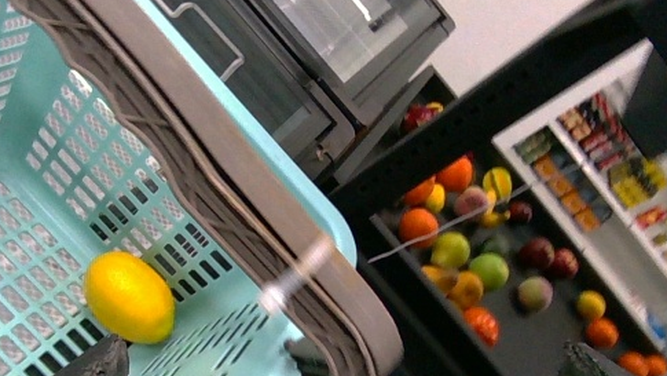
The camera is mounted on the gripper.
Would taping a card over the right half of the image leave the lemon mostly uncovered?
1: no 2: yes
2: yes
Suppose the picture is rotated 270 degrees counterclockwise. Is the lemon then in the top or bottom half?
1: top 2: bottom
1: top
